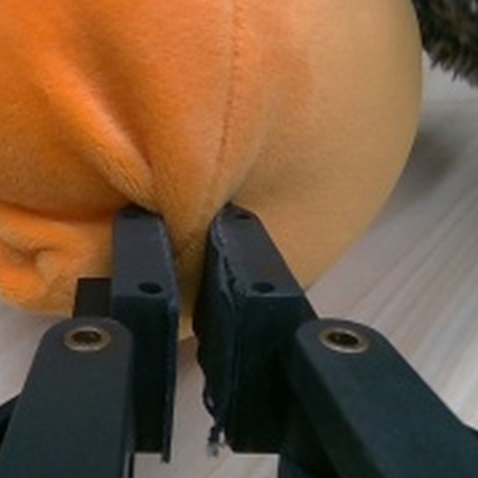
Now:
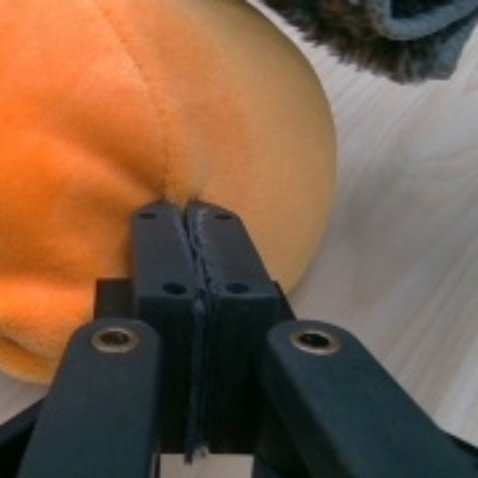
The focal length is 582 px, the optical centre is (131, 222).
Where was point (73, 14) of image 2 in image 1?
out of view
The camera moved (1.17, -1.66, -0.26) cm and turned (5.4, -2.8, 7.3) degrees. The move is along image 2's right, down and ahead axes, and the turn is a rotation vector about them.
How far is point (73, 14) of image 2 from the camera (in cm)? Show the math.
Same point in image 1: out of view, so can't triangulate
Depth by eye: about 9.7 cm
